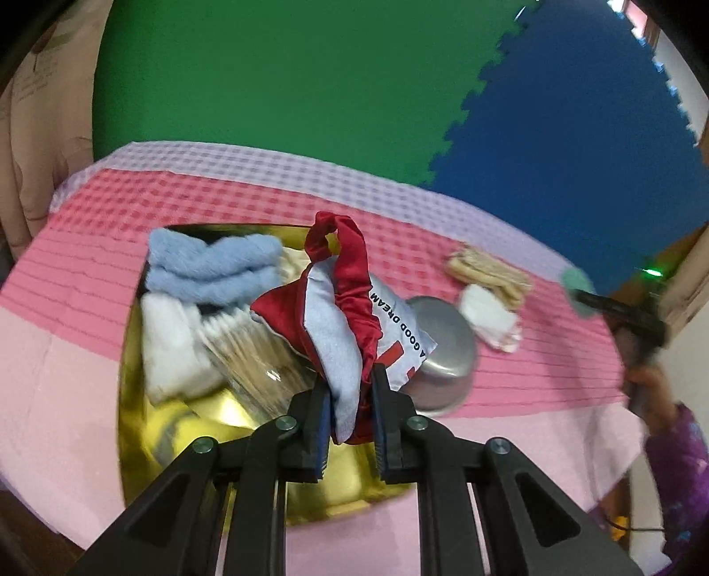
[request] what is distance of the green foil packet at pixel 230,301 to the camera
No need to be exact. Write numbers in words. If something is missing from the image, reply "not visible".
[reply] not visible
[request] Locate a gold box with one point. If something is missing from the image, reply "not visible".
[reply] 132,354
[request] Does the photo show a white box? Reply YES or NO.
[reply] NO.
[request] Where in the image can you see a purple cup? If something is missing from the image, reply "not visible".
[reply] not visible
